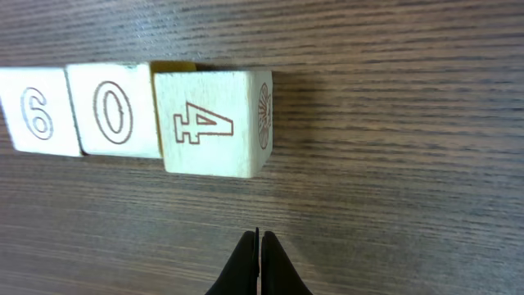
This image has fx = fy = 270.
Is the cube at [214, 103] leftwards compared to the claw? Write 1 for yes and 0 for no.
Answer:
1
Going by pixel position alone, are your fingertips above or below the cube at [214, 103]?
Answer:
In the frame, the fingertips are below the cube at [214, 103].
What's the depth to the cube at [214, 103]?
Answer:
The camera's distance to the cube at [214, 103] comes out to 7.3 cm.
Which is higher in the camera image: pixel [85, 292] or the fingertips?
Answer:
In the camera image, the fingertips appear higher than pixel [85, 292].
